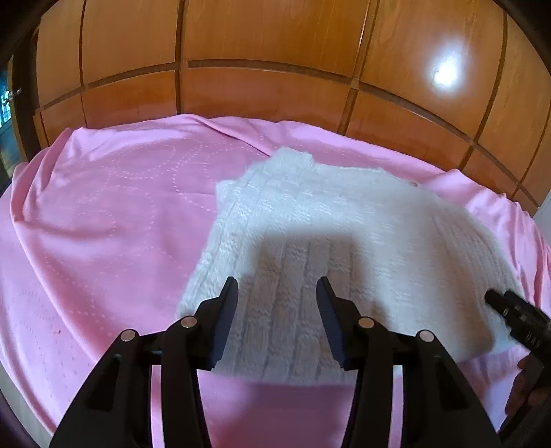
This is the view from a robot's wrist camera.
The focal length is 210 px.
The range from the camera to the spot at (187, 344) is 6.4 centimeters.
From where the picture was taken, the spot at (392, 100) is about 34.8 centimeters away.
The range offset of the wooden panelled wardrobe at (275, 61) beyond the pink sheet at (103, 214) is 13.6 centimeters.
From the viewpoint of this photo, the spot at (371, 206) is 20.0 centimeters away.
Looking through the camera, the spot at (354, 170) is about 25.3 centimeters away.
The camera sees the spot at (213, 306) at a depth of 8.8 centimeters.
